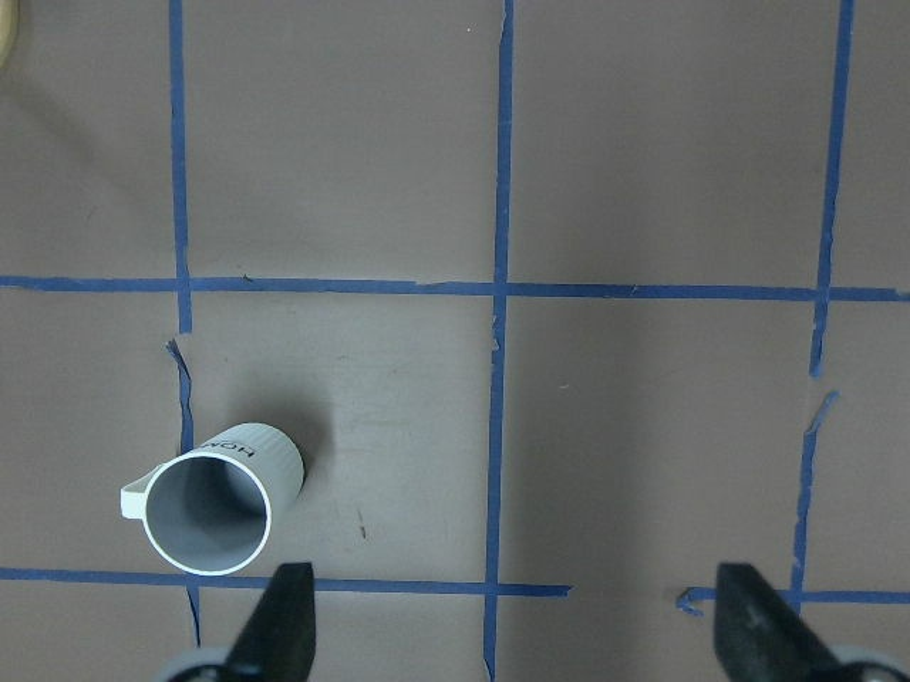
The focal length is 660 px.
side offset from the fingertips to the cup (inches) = left 8.1
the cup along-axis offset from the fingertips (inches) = 12.8
